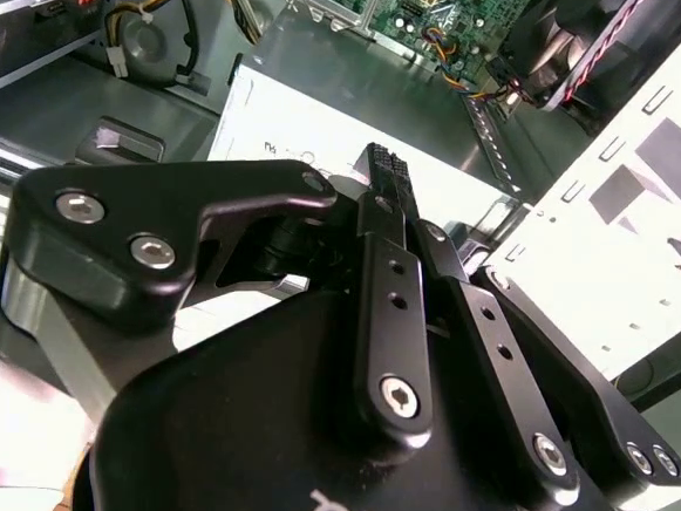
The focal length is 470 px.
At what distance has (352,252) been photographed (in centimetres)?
11.0

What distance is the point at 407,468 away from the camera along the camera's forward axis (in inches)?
2.70

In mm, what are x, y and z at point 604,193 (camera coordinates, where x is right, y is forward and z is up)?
(213, 371, 50)

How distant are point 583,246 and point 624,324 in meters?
0.124

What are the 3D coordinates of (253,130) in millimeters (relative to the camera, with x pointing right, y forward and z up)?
(-38, 204, 54)

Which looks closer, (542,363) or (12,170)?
(542,363)

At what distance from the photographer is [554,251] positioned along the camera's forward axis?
43.1cm

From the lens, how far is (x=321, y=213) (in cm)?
11.7

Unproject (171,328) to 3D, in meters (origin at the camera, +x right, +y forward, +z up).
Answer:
(-0.029, 0.080, -0.013)

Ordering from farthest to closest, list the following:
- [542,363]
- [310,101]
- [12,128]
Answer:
[12,128], [310,101], [542,363]

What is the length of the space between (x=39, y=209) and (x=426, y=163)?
0.542ft

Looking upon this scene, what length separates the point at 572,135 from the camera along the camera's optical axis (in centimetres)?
21.6

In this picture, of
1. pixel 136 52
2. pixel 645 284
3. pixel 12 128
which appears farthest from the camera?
pixel 645 284

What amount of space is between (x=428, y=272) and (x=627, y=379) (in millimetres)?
2029

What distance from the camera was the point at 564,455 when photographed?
0.074 metres

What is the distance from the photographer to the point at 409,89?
27.1cm

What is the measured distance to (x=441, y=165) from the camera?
0.687 ft

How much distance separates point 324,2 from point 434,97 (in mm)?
88

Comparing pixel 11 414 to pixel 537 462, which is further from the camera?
pixel 11 414

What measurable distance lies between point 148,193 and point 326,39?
0.716 ft

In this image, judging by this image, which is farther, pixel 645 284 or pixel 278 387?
pixel 645 284

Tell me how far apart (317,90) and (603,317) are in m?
0.419

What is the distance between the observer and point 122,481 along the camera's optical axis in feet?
0.171
